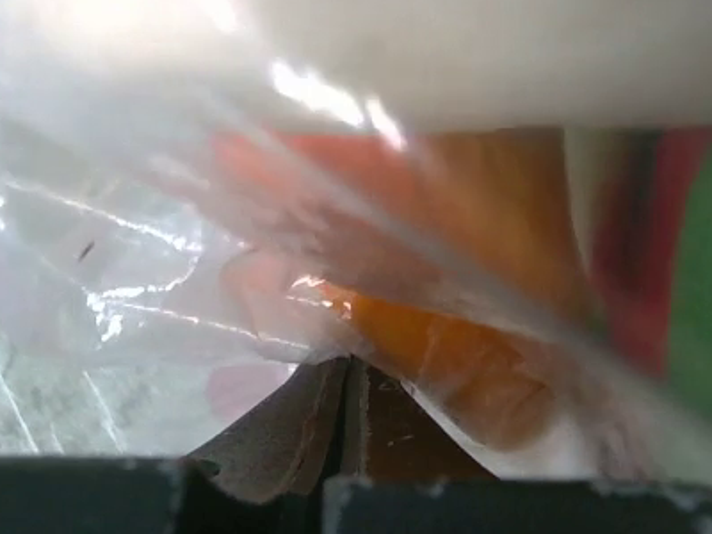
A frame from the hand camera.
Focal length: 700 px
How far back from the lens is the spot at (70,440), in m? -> 0.242 m
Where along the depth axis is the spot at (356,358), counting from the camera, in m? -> 0.123 m
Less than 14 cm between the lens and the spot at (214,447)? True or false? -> true
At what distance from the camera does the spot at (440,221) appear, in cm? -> 15.3 cm
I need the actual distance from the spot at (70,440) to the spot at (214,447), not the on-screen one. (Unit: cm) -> 18.0 cm
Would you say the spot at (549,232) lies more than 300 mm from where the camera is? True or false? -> false
